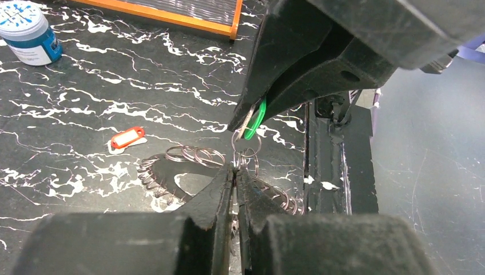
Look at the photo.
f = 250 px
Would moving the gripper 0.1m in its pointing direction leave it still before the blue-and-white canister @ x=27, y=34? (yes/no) Yes.
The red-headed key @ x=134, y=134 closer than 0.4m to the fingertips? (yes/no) Yes.
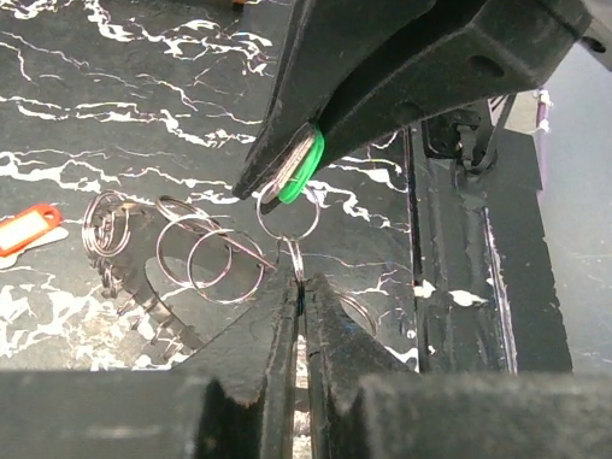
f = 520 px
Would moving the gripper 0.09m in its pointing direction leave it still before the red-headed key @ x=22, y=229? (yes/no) Yes.
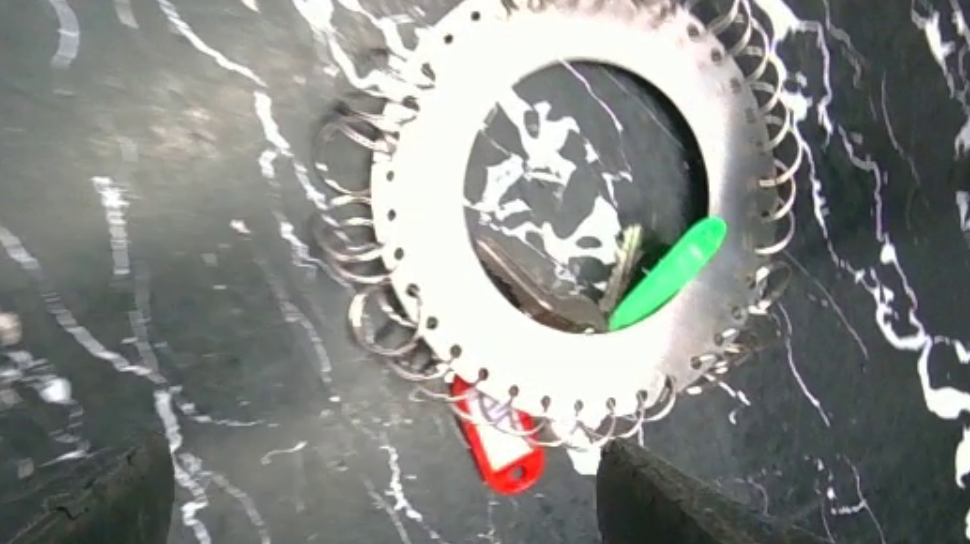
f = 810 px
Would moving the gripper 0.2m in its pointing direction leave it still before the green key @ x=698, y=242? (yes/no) No.
